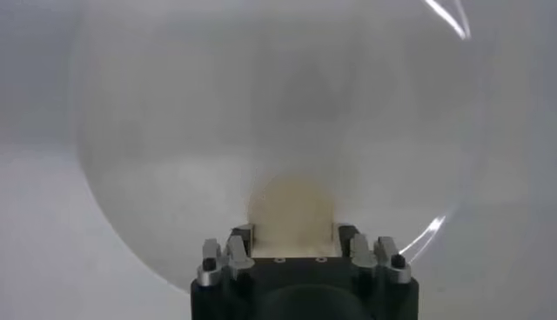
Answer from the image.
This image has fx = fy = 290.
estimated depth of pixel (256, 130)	225 mm
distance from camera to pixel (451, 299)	273 mm
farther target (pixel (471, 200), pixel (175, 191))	pixel (471, 200)
